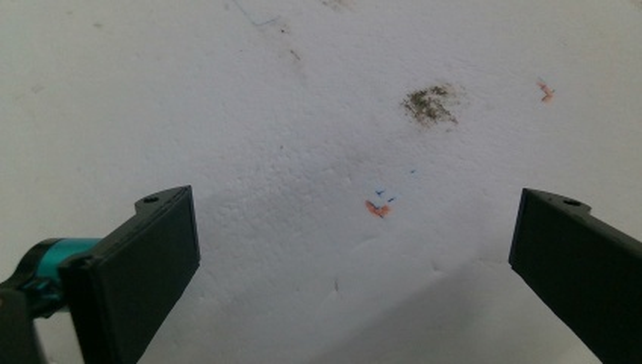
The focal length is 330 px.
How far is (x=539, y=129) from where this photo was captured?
0.467 ft

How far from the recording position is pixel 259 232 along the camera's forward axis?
0.119 meters

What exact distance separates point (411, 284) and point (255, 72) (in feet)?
0.359

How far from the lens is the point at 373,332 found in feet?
0.352

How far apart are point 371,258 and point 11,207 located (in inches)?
5.16

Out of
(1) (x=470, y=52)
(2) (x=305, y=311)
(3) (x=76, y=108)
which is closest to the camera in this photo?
(2) (x=305, y=311)

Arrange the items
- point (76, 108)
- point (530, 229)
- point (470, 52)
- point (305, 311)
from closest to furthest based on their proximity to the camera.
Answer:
point (530, 229), point (305, 311), point (76, 108), point (470, 52)

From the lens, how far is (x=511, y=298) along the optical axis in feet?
0.373

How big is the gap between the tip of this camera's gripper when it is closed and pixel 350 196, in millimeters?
12

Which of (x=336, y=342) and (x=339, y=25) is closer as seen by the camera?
(x=336, y=342)

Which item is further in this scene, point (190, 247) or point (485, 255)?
point (485, 255)

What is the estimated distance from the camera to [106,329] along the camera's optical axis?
0.183 ft

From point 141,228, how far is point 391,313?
3.22 inches

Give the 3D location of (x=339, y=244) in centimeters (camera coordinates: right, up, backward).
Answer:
(0.7, -2.3, -11.8)

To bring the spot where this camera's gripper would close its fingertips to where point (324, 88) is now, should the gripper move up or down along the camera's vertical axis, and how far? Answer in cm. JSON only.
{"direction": "up", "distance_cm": 4.9}

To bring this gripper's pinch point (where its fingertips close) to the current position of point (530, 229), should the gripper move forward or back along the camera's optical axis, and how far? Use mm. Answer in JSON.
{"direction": "back", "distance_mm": 26}

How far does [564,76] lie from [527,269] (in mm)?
116

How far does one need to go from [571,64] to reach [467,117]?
0.067m

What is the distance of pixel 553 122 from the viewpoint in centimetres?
14.4

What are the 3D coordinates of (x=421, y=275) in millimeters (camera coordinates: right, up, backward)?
(35, -33, -116)

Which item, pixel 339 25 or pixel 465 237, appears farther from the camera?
pixel 339 25

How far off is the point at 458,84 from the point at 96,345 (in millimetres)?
156

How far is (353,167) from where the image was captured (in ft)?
0.428

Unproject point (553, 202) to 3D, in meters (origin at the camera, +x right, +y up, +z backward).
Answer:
(0.058, -0.005, -0.082)

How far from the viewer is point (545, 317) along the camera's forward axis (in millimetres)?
112

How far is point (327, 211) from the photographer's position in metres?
0.123

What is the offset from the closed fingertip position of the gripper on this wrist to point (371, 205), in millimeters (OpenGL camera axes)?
(10, -1, -11)
